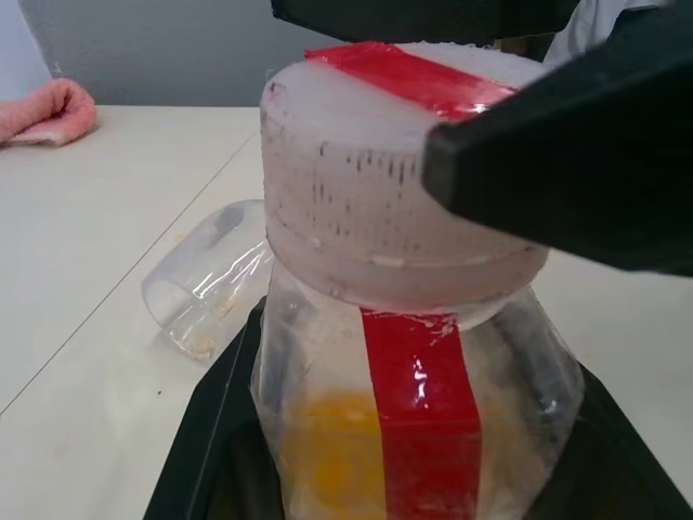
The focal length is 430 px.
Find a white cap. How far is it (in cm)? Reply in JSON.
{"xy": [357, 230], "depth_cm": 5.3}
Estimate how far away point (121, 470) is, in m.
0.19
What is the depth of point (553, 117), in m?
0.04
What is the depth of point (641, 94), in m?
0.04
